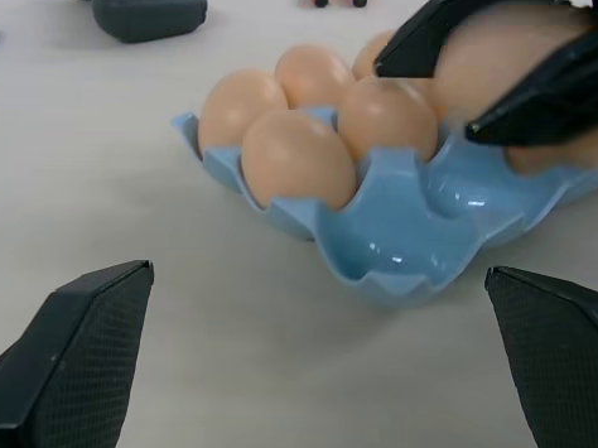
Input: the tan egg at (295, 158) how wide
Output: 0.036 m
